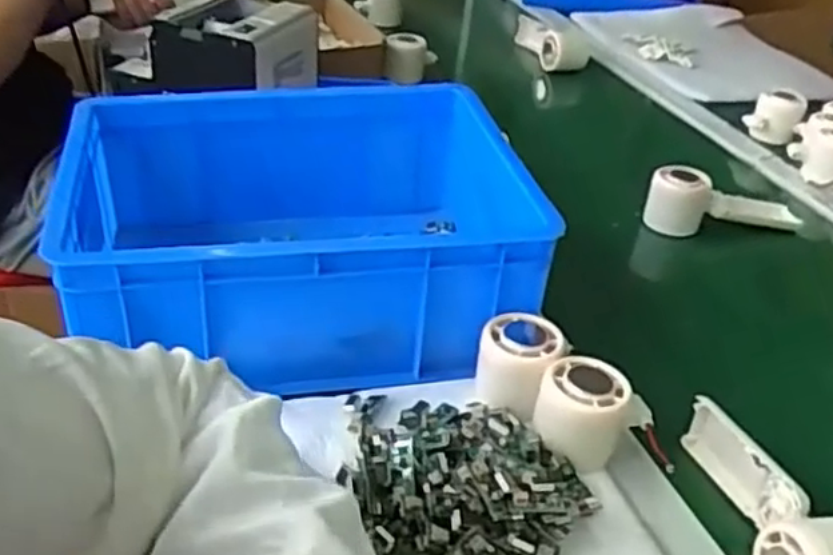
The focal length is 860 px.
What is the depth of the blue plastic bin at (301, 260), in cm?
68.0
